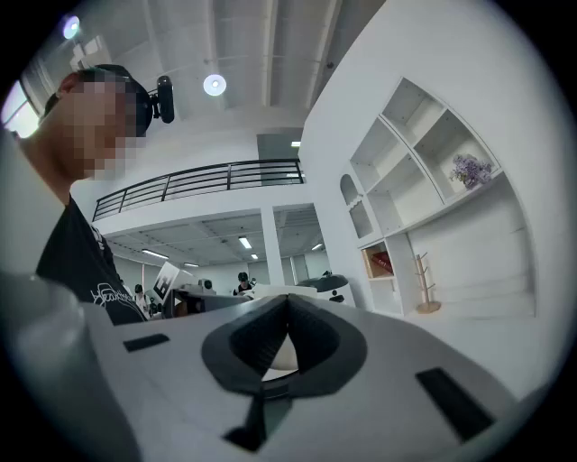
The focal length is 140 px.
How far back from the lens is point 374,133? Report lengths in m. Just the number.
0.702

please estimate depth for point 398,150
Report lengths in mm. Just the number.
703

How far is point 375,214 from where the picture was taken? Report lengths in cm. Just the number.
78.8

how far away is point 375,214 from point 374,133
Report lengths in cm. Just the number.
53.8

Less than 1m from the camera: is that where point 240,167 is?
Nope.

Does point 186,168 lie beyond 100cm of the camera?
Yep.

